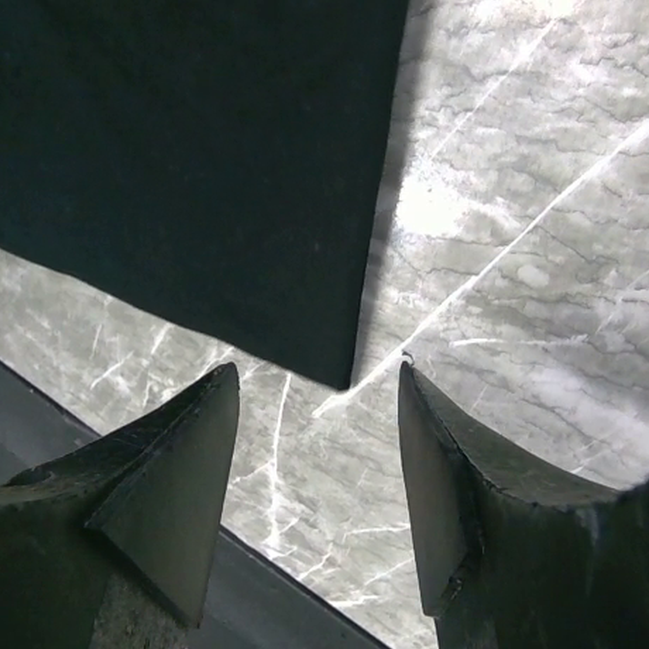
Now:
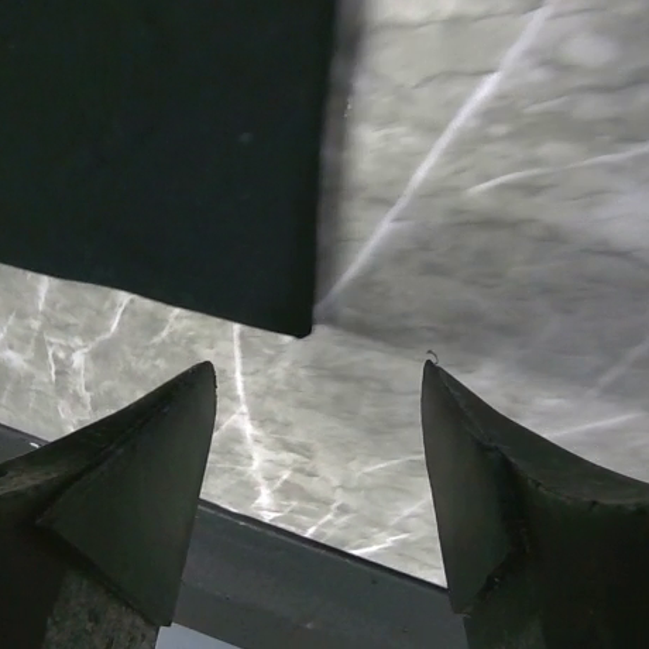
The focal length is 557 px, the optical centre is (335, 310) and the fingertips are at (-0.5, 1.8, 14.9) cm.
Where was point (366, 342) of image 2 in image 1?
[370, 430]
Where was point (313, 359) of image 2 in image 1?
[332, 434]
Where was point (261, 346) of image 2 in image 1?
[298, 416]
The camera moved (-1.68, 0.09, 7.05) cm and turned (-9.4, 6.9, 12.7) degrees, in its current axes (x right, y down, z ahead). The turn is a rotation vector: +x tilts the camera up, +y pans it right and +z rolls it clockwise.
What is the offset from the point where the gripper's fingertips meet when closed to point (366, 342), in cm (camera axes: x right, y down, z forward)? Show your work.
Same point in image 1: (370, 430)
Lens distortion: small
Corrected for the turn = (370, 430) rotated by (9.4, -6.9, -12.7) degrees = (318, 334)
Parallax in x = 318 - 366 = -48 px
Pixels from centre = 318 - 335 = -17 px
Depth = (focal length × move right - pixels from centre × move ahead) / parallax = (557 × (-1.68) - (-17) × 7.05) / (-48) = (-935.76 - (-119.85)) / (-48) = -815.91 / (-48) = 17.0 cm
Right of the camera = (x - centre x) × depth / focal length = (366 - 335) × 17.0 / 557 = 0.9 cm
Down from the camera = (y - centre y) × depth / focal length = (342 - 310) × 17.0 / 557 = 1.0 cm
Offset = (right, down, depth) - fingertips = (0.9, 1.0, 17.0) - (-0.5, 1.8, 14.9) = (1.4, -0.8, 2.1) cm
Between the fingers? no
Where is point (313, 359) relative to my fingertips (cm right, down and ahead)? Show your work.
Same point in image 1: (332, 434)
Lens distortion: small
Corrected for the turn = (332, 434) rotated by (9.4, -6.9, -12.7) degrees = (283, 347)
Parallax in x = 283 - 313 = -30 px
Pixels from centre = 283 - 335 = -52 px
Depth = (focal length × move right - pixels from centre × move ahead) / parallax = (557 × (-1.68) - (-52) × 7.05) / (-30) = (-935.76 - (-366.6)) / (-30) = -569.16 / (-30) = 19.0 cm
Right of the camera = (x - centre x) × depth / focal length = (313 - 335) × 19.0 / 557 = -0.8 cm
Down from the camera = (y - centre y) × depth / focal length = (359 - 310) × 19.0 / 557 = 1.7 cm
Offset = (right, down, depth) - fingertips = (-0.8, 1.7, 19.0) - (-0.5, 1.8, 14.9) = (-0.3, -0.1, 4.1) cm
Between the fingers? no
